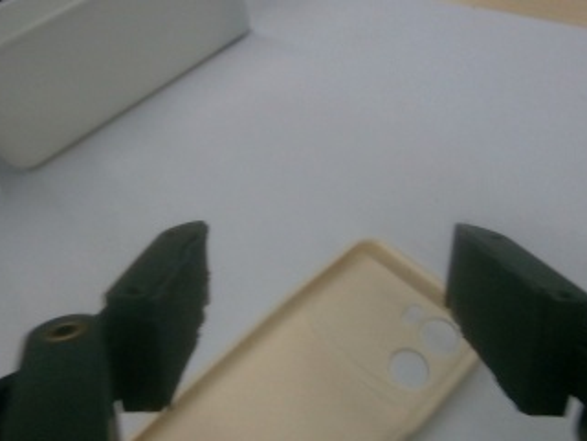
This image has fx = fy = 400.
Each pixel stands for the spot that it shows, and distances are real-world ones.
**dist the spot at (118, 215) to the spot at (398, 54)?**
Around 10.1 in.

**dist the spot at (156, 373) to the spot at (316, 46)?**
Around 13.9 in.

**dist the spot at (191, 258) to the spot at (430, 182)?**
Around 7.4 in.

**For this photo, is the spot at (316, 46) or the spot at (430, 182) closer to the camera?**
The spot at (430, 182).

